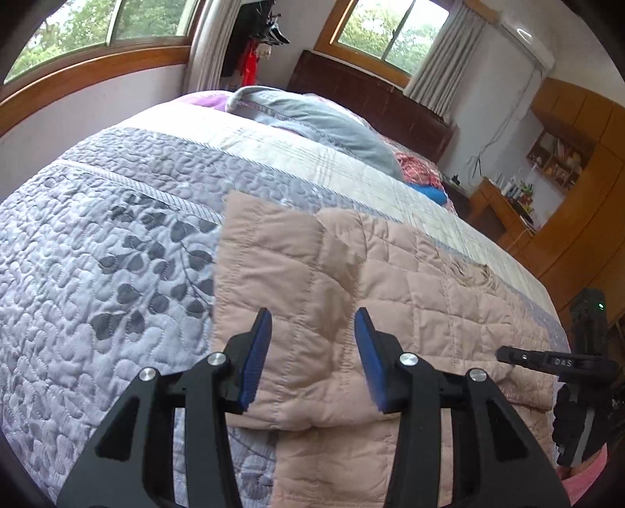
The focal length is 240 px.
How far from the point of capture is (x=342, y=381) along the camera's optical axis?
148 mm

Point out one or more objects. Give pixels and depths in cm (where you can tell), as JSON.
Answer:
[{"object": "grey-lilac quilted bedspread", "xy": [97, 234]}, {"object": "beige quilted jacket", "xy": [351, 273], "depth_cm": 21.4}, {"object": "grey pillow", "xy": [320, 121], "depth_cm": 70.2}]

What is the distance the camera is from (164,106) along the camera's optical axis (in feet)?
1.34

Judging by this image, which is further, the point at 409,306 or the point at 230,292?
the point at 409,306

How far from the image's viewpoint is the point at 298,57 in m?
1.75

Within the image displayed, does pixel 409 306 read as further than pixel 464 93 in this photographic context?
No

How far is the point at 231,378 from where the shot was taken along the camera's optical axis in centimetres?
7.0

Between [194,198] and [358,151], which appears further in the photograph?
[358,151]

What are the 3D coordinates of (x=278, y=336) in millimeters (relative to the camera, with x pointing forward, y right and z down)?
(146, -22, 52)

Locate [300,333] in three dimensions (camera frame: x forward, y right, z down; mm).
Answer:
(153, -8, 52)

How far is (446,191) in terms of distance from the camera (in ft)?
7.22

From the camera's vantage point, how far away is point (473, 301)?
0.806 feet

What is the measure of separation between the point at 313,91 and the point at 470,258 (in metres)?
2.30

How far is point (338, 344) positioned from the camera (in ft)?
0.55

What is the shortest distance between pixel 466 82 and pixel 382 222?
8.726 ft

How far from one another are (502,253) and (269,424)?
74.6cm

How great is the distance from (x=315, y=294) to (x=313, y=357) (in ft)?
0.15

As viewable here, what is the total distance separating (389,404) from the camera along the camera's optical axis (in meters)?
0.06
